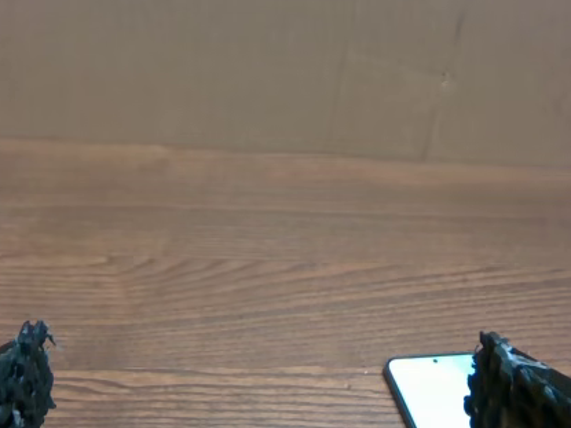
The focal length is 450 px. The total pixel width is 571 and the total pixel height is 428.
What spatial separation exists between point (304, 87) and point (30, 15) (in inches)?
13.52

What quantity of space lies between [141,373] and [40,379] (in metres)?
0.21

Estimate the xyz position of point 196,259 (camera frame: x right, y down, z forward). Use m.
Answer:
(-0.080, 0.040, 0.398)

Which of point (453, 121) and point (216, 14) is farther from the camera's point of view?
point (453, 121)

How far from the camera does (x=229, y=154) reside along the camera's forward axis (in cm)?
60.3

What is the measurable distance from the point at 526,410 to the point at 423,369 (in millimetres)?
248

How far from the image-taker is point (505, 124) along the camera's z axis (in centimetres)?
65.6

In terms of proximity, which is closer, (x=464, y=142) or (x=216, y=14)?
(x=216, y=14)

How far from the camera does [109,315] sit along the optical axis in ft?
1.08

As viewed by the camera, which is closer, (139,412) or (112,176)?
(139,412)

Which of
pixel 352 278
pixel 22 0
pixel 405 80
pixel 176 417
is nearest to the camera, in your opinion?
pixel 176 417

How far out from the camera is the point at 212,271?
0.39m

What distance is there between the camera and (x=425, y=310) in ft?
1.24

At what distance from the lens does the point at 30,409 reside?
86mm

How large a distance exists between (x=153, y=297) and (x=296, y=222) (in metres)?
0.18

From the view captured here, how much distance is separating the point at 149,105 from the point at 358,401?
448 millimetres

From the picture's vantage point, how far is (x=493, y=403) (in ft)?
0.30

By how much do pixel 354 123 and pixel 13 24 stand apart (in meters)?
0.45

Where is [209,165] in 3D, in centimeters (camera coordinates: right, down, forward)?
(-9.7, -6.2, 56.7)

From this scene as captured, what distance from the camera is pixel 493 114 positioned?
0.65 metres

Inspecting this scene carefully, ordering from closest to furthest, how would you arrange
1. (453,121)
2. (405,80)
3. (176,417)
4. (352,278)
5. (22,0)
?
(176,417) < (352,278) < (22,0) < (405,80) < (453,121)

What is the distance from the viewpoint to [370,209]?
514 mm

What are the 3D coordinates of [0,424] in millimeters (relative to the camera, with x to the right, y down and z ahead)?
(-51, 38, 79)
